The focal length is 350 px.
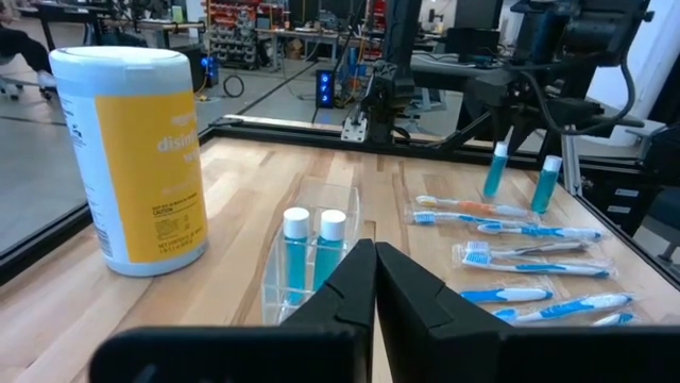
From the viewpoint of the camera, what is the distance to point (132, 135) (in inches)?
11.20

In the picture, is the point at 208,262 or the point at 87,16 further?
the point at 87,16

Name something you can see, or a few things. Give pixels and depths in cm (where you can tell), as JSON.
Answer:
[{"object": "holder", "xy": [308, 255]}, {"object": "jar", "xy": [133, 154], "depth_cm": 29.0}]

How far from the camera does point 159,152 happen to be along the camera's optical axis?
0.985 ft

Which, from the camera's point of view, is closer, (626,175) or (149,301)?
(149,301)

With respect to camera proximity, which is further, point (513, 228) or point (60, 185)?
point (60, 185)

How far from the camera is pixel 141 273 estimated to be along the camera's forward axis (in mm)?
308

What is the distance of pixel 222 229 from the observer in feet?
1.25

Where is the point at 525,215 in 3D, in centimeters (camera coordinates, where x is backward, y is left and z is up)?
(-47.6, -25.3, -3.2)

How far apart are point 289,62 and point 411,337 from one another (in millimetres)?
4706

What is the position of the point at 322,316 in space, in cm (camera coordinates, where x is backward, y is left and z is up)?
(-6.0, 0.4, -2.2)

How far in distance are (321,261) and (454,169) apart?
1.176ft

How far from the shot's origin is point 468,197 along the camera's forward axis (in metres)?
0.51

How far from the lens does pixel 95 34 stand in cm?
331.9

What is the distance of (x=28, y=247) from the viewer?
0.32 meters

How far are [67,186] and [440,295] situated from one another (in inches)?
99.03

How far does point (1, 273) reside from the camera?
29.3cm

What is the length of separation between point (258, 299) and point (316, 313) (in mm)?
259
